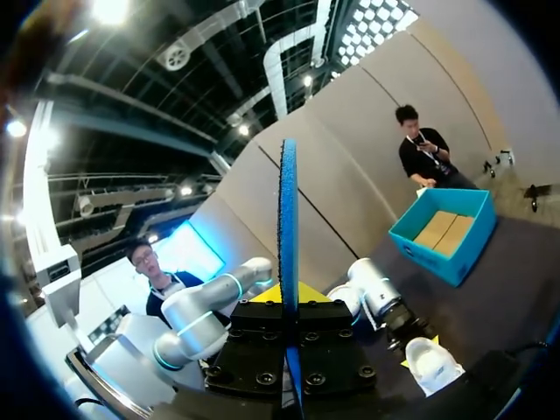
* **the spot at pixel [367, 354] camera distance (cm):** 43
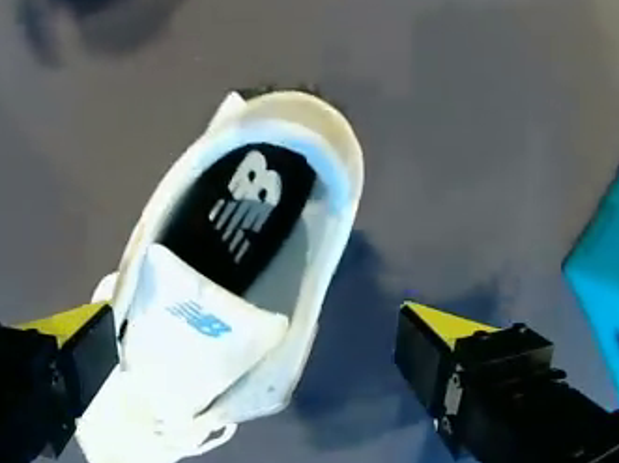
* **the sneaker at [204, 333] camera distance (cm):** 16
